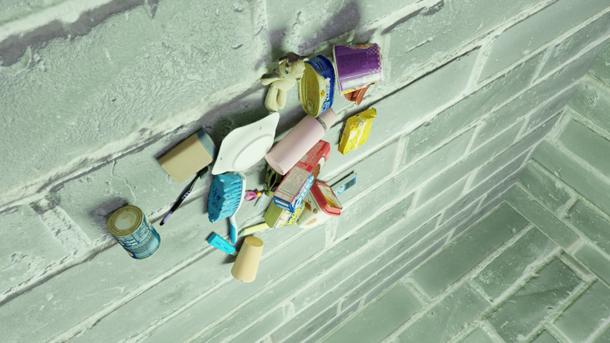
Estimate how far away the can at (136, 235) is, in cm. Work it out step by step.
Endpoints: (115, 210), (153, 254)
True span: about 12.2 cm
Apparent span = sqrt((153 - 115)^2 + (254 - 210)^2) = 58 px
Focal length: about 440 px
Distance = focal length * true span / apparent span = 440 * 12.2 / 58 = 92.6 cm
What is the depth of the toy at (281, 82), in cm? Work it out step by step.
Endpoints: (298, 54), (266, 109)
True span: about 13.0 cm
Apparent span = sqrt((298 - 266)^2 + (109 - 54)^2) = 64 px
Distance = focal length * true span / apparent span = 440 * 13.0 / 64 = 89.4 cm
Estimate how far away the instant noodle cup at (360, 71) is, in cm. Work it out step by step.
Endpoints: (356, 44), (355, 90)
True span: about 10.0 cm
Apparent span = sqrt((356 - 355)^2 + (90 - 44)^2) = 46 px
Distance = focal length * true span / apparent span = 440 * 10.0 / 46 = 95.7 cm
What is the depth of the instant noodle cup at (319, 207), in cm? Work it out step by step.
Endpoints: (296, 222), (340, 203)
True span: about 14.6 cm
Apparent span = sqrt((340 - 296)^2 + (222 - 203)^2) = 48 px
Distance = focal length * true span / apparent span = 440 * 14.6 / 48 = 133.8 cm
